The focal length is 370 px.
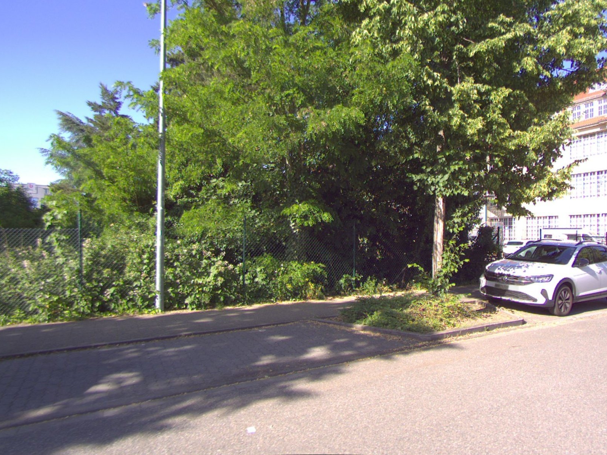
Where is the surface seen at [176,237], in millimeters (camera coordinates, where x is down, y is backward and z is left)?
(251, -10066, 3358)

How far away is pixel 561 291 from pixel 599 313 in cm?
91

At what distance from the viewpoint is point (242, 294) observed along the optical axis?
847cm

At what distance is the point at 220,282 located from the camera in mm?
8019

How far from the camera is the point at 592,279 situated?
819 centimetres

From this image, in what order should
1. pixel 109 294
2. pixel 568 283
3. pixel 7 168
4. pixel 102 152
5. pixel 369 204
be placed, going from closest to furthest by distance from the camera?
pixel 109 294
pixel 568 283
pixel 102 152
pixel 369 204
pixel 7 168

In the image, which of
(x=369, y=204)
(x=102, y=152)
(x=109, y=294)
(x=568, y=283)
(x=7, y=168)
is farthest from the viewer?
(x=7, y=168)

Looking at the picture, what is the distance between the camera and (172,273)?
7.47 metres

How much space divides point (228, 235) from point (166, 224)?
223 centimetres

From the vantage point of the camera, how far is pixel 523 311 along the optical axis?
7569 mm

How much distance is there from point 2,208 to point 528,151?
20.7 meters

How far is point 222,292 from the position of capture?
790cm

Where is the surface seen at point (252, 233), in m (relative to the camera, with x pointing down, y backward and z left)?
(0.14, -8.62, 1.17)

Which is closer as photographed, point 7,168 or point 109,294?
point 109,294

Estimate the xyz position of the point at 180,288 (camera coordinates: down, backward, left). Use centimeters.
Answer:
(118, -758, 246)

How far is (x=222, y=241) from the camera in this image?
31.2ft

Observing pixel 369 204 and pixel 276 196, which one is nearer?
pixel 276 196

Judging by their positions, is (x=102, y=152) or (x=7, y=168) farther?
(x=7, y=168)

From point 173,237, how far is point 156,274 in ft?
10.5

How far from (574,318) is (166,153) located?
8.65 metres

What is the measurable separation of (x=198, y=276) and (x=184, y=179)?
15.9 ft

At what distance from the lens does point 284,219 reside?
9.43 metres

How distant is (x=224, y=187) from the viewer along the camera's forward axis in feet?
30.9
